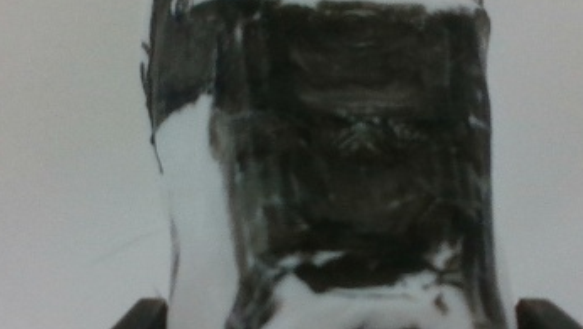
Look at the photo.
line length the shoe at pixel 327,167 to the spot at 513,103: 16.4 cm
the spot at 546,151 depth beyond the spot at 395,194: 15.0 cm
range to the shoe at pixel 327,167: 8.7 cm
